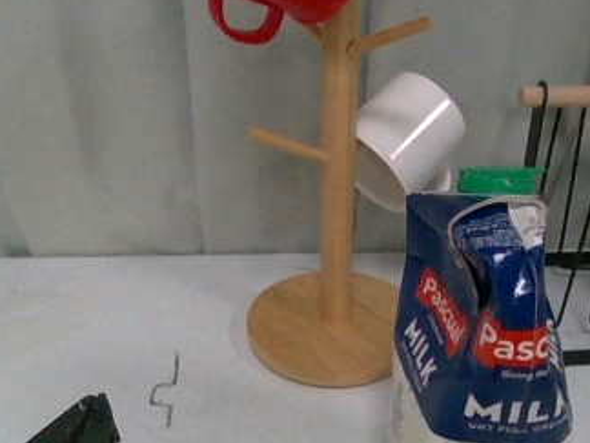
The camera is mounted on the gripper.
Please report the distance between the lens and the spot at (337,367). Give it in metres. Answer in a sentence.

In this image, the depth of the spot at (337,367) is roughly 0.476 meters.

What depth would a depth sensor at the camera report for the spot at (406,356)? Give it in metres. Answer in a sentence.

The z-distance from the camera to the spot at (406,356) is 0.323 meters.

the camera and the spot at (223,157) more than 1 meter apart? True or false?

False

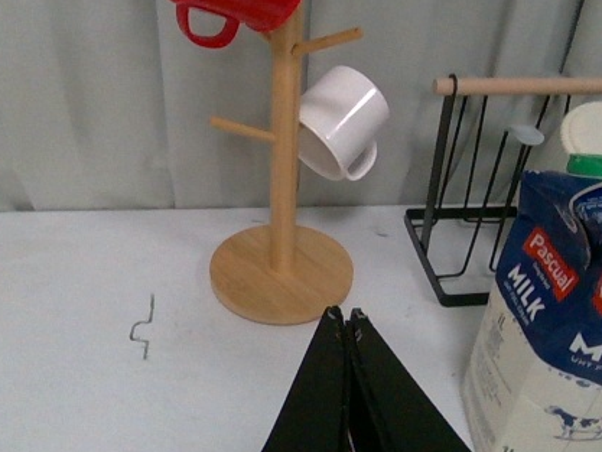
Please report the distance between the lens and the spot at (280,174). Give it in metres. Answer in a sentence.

In this image, the depth of the spot at (280,174) is roughly 0.444 meters.

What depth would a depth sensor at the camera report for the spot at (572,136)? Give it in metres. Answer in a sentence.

The z-distance from the camera to the spot at (572,136) is 0.412 meters.

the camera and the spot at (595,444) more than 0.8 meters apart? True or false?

False

